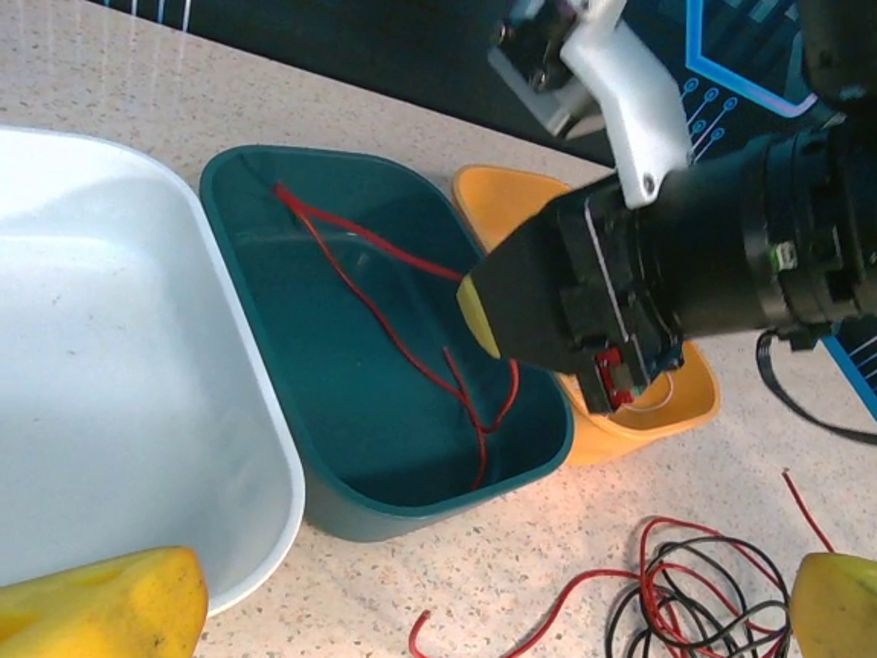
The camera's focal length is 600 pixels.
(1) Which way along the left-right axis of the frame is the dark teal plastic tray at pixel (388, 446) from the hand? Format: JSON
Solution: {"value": "left"}
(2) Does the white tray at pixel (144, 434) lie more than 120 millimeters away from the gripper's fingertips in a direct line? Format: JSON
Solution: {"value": true}
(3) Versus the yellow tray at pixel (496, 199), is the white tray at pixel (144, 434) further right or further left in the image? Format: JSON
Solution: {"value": "left"}
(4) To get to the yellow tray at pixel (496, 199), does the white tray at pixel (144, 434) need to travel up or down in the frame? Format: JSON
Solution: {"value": "up"}
